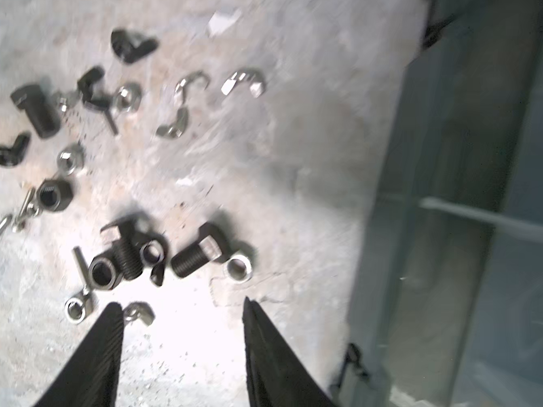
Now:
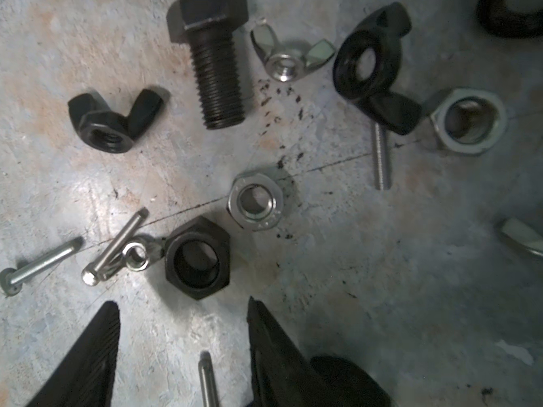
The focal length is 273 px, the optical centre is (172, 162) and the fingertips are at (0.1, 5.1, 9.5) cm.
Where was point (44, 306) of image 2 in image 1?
[2, 258]
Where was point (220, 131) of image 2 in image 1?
[53, 139]
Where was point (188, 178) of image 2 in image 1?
[47, 165]
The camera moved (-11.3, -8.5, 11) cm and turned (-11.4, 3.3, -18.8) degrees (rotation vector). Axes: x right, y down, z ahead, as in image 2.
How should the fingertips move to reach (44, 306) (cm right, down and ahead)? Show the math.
In image 1: (2, 258)
Lens distortion: small
Corrected for the turn = (2, 258) rotated by (11.4, -3.3, 18.8) degrees = (-29, 142)
Disparity in y = 142 - 306 = -164 px
Pixels from centre = 142 - 162 = -20 px
Depth = (focal length * move down - pixels from centre * move ahead) / disparity = (273 * (-8.5) - (-20) * 11) / (-164) = (-2320.5 - (-220)) / (-164) = -2100.5 / (-164) = 12.8 cm
Right of the camera: about -6.0 cm
Down from the camera: about 6.3 cm
From the fingertips = (right, down, depth) - fingertips = (-6.0, 6.3, 12.8) - (0.1, 5.1, 9.5) = (-6.1, 1.2, 3.3) cm
Between the fingers? no
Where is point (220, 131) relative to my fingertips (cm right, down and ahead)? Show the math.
In image 1: (53, 139)
Lens distortion: small
Corrected for the turn = (53, 139) rotated by (11.4, -3.3, 18.8) degrees = (51, 38)
Disparity in x = 51 - 220 = -169 px
Pixels from centre = 51 - 172 = -121 px
Depth = (focal length * move right - pixels from centre * move ahead) / disparity = (273 * (-11.3) - (-121) * 11) / (-169) = (-3084.9 - (-1331)) / (-169) = -1753.9 / (-169) = 10.4 cm
Right of the camera = (x - centre x) * depth / focal length = (220 - 172) * 10.4 / 273 = 1.8 cm
Down from the camera = (y - centre y) * depth / focal length = (131 - 162) * 10.4 / 273 = -1.2 cm
From the fingertips = (right, down, depth) - fingertips = (1.8, -1.2, 10.4) - (0.1, 5.1, 9.5) = (1.7, -6.3, 0.9) cm
Between the fingers? no
